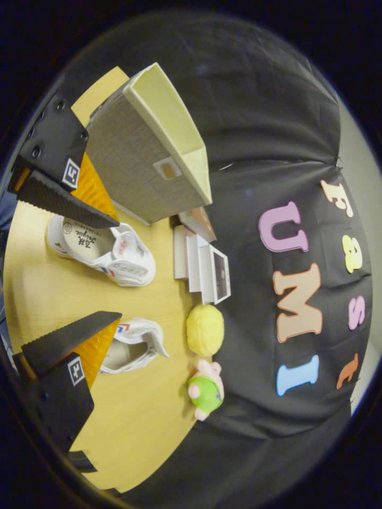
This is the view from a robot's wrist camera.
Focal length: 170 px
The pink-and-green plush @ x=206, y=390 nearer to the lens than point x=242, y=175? yes
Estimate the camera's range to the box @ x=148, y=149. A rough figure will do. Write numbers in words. one hundred ninety-nine millimetres
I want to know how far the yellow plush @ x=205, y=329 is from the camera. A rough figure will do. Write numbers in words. four hundred sixty-three millimetres
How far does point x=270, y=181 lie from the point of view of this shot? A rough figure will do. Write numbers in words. nine hundred fifty-four millimetres
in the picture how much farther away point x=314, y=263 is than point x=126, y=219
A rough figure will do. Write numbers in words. three hundred ninety-five millimetres
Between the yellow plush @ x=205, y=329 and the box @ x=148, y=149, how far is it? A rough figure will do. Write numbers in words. four hundred fifty-nine millimetres
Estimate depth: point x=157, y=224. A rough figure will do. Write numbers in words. four hundred thirty millimetres
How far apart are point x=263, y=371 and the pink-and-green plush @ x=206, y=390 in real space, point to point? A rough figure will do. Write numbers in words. five hundred eight millimetres
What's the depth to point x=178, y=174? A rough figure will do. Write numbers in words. two hundred fifty-five millimetres
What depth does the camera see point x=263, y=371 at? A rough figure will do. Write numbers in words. six hundred sixty-one millimetres
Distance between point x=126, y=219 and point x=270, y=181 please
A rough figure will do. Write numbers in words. one thousand fifty-seven millimetres
